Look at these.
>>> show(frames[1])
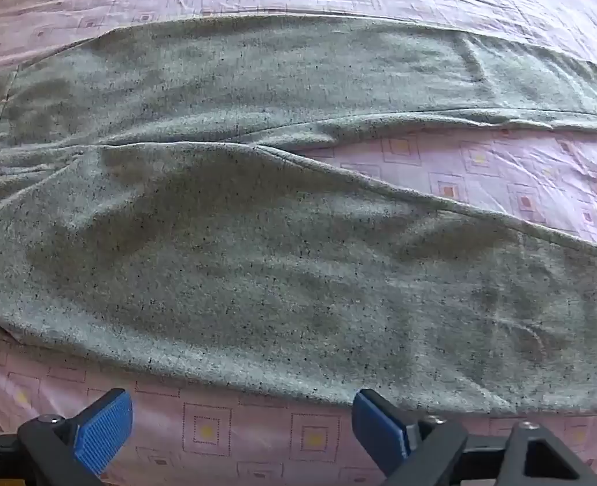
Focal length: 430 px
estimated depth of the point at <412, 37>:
46.7 centimeters
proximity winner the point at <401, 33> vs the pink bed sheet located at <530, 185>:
the pink bed sheet located at <530, 185>
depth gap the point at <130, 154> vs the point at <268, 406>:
6.1 centimeters
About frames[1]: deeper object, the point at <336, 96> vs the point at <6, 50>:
the point at <6, 50>
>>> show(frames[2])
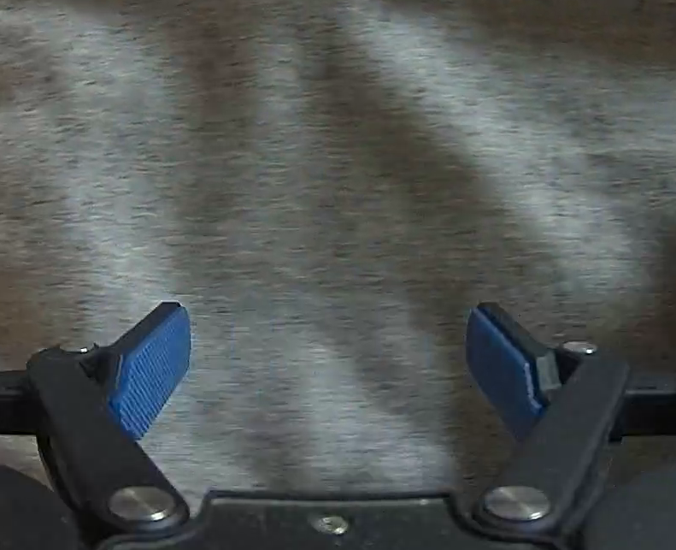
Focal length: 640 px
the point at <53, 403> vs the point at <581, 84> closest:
the point at <53, 403>
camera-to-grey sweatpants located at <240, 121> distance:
19.2 centimeters
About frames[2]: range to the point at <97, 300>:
19.3 centimeters
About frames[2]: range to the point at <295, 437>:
18.3 centimeters
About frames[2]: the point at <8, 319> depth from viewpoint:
19.1 centimeters
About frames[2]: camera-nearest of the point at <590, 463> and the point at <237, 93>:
the point at <590, 463>
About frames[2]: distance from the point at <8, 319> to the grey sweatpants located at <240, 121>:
10.1 centimeters
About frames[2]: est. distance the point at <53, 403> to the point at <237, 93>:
13.1 centimeters
